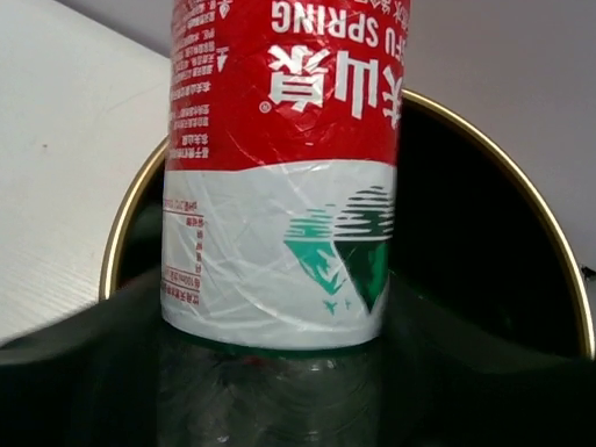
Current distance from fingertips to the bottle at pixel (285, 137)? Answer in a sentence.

The distance from the fingertips to the bottle at pixel (285, 137) is 6.4 cm.

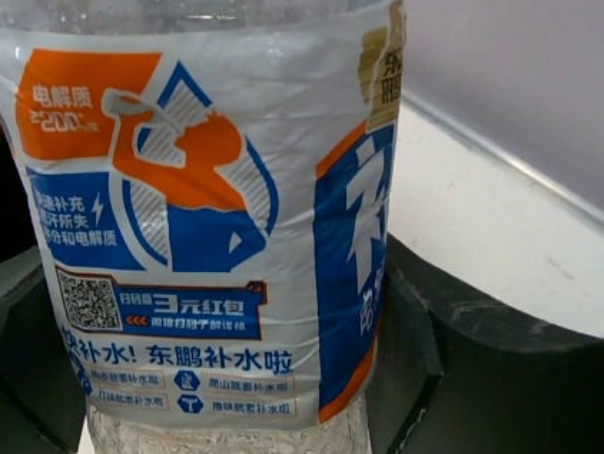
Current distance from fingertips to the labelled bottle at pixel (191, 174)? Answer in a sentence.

The distance from the fingertips to the labelled bottle at pixel (191, 174) is 7.2 cm.

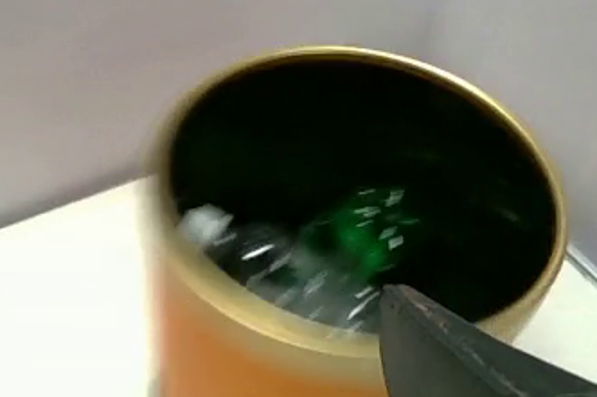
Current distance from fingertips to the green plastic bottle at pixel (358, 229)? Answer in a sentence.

The distance from the fingertips to the green plastic bottle at pixel (358, 229) is 35.6 cm.

